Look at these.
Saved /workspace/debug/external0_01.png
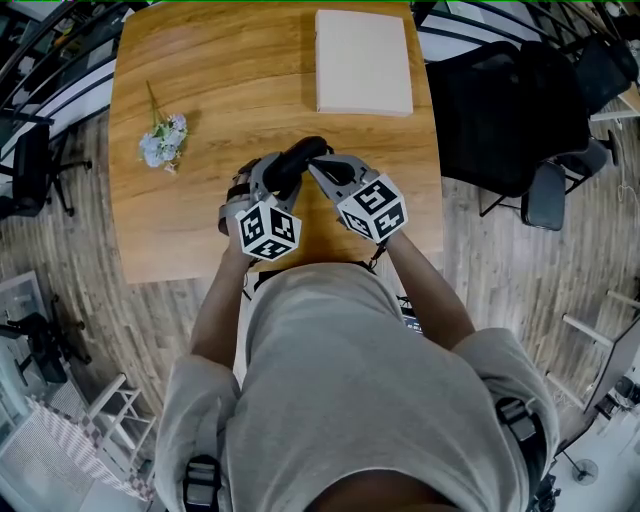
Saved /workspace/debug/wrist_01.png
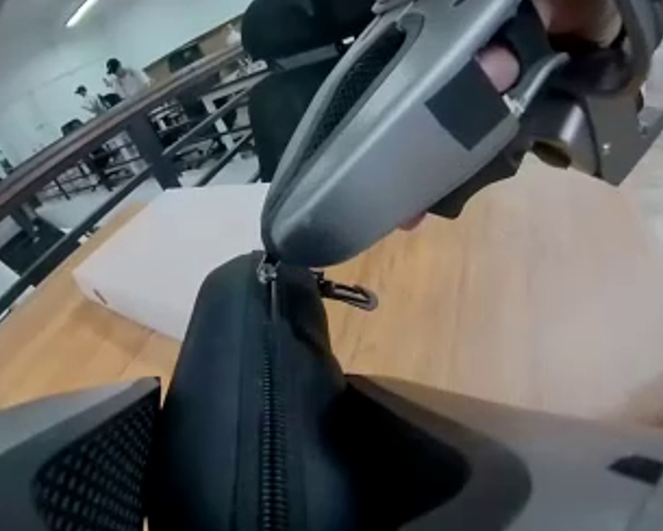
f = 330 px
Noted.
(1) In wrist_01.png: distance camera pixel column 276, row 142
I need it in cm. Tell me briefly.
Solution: Approximately 70.3 cm.
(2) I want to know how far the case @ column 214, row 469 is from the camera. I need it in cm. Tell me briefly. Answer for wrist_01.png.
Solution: 7.8 cm.
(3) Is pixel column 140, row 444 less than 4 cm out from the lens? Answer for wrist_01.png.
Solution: no
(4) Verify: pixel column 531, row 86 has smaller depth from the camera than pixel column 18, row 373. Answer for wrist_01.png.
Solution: yes
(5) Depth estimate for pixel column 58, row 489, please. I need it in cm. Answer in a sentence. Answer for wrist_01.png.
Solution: It's roughly 5.0 cm from the lens.
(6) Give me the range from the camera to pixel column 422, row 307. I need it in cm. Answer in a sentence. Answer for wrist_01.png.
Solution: It's 31.3 cm away.
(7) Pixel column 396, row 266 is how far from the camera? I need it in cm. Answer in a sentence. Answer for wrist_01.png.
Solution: Its depth is about 35.9 cm.
